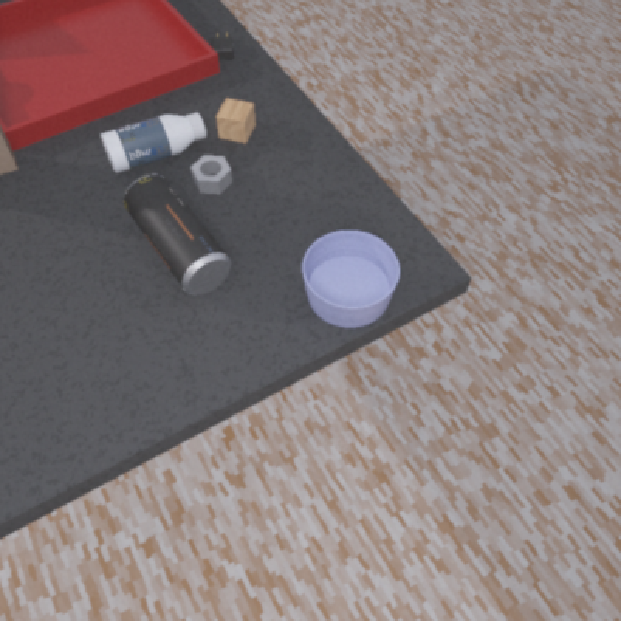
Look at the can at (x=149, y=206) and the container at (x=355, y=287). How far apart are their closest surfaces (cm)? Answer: Approx. 7.2 centimeters.
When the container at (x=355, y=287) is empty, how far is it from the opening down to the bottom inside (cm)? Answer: Approx. 3.5 centimeters.
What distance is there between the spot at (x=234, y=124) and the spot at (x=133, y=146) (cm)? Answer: Approx. 11.7 centimeters.
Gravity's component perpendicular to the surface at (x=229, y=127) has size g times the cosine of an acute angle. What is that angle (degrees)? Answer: Approx. 89°.
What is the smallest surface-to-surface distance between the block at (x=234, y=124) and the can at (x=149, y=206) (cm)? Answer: Approx. 11.1 centimeters.
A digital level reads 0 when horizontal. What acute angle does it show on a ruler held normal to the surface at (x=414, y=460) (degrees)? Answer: Approx. 90°.
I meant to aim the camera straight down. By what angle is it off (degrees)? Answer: Approx. 33°.
